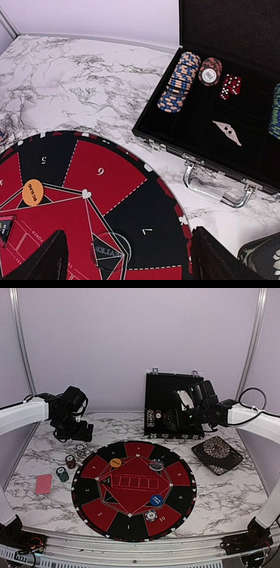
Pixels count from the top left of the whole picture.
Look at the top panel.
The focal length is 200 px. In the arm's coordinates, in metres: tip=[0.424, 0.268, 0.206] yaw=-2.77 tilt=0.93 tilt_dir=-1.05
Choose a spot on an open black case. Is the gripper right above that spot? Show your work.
Open black case: pixel (202, 157)
Where the gripper would land: (154, 234)
Error right in the image ≈ 0.074 m
Error up in the image ≈ 0.099 m
Image right, in the arm's axes = (cos(yaw), sin(yaw)) = (cos(-2.77), sin(-2.77)) = (-0.932, -0.363)
Image up, in the arm's axes = (-sin(yaw), cos(yaw)) = (0.363, -0.932)
Move = error right × image right + error up × image up = 0.074 × (-0.932, -0.363) + 0.099 × (0.363, -0.932) = (-0.033, -0.119) m
New position = tip + move = (0.424, 0.268) + (-0.033, -0.119) = (0.391, 0.149) m
Distance to move = √((-0.033)² + (-0.119)²) = 0.123 m
Lined up (within 0.02 m)? 0.123 ≥ 0.02, so no
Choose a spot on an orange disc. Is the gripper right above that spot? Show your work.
Orange disc: pixel (32, 192)
Where the gripper would land: (154, 234)
Error right in the image ≈ -0.209 m
Error up in the image ≈ 0.065 m
Image right, in the arm's axes = (cos(yaw), sin(yaw)) = (cos(-2.77), sin(-2.77)) = (-0.932, -0.363)
Image up, in the arm's axes = (-sin(yaw), cos(yaw)) = (0.363, -0.932)
Move = error right × image right + error up × image up = -0.209 × (-0.932, -0.363) + 0.065 × (0.363, -0.932) = (0.218, 0.015) m
New position = tip + move = (0.424, 0.268) + (0.218, 0.015) = (0.642, 0.283) m
Distance to move = √(0.218² + 0.015²) = 0.219 m
Lined up (within 0.02 m)? 0.219 ≥ 0.02, so no
